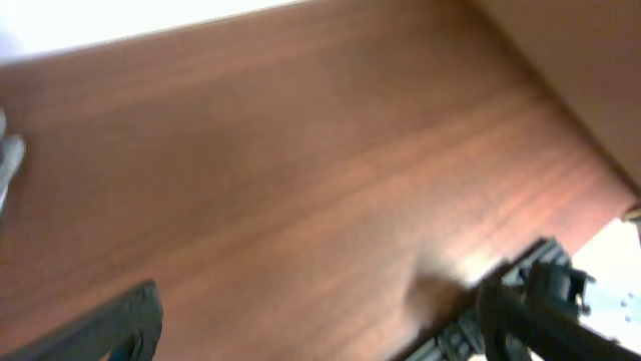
Give me the depth of the spot at (584, 314). (Unit: inches) Answer in JSON. -> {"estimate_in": 16.4}
I wonder if the spot at (408, 142) is further away from the camera than the spot at (355, 295). Answer in JSON. -> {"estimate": true}
whats closer to the camera the spot at (270, 345) or the spot at (293, 203)
Answer in JSON. -> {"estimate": "spot at (270, 345)"}
Distance of the spot at (272, 60) from the lens? (Unit: inches) Answer in JSON. -> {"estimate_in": 27.4}
What distance is there between the spot at (272, 60) and the spot at (270, 345)? (Unit: inches) Answer in JSON. -> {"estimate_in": 21.5}
